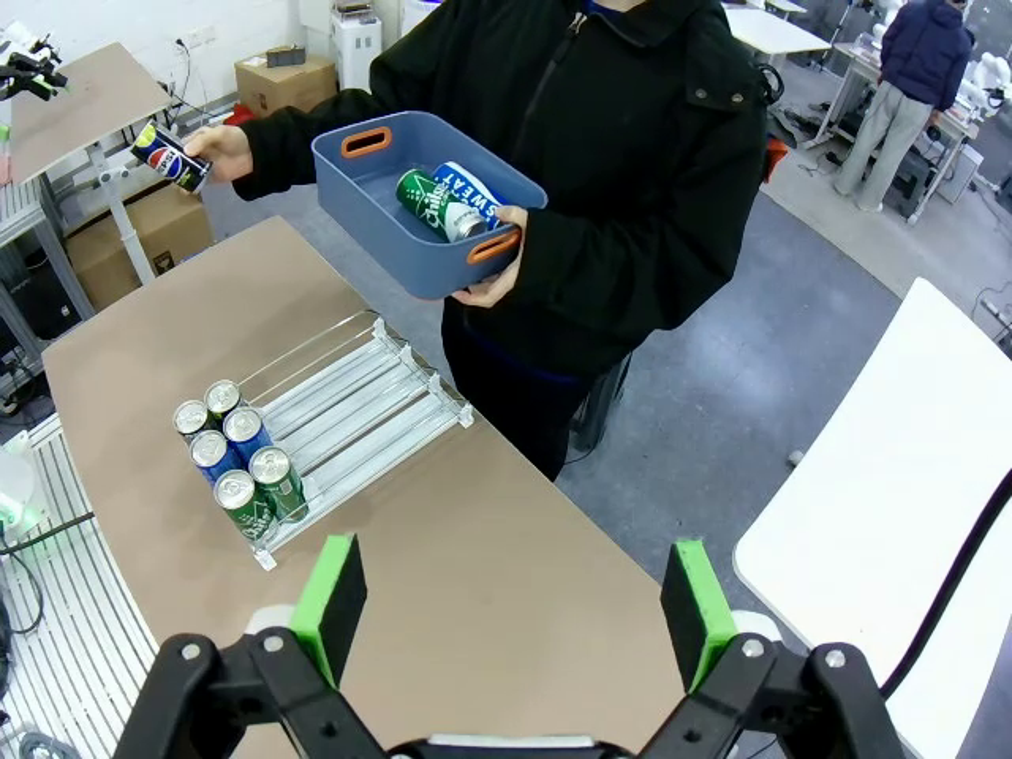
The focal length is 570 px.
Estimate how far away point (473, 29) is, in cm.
69.0
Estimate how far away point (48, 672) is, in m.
0.655
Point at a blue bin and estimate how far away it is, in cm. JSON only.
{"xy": [364, 158], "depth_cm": 72.8}
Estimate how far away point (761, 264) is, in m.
2.570
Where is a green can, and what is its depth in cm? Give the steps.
Position in the image: (427, 196)
Opposite edges: (425, 223), (452, 194)
Size in pixels = sqrt((452 - 425)^2 + (223 - 194)^2) = 40 px
Real size: about 5.0 cm
Distance = focal length * real size / size in pixels = 570 * 5.0 / 40 = 71.2 cm
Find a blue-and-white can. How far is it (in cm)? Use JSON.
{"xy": [468, 188], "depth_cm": 68.2}
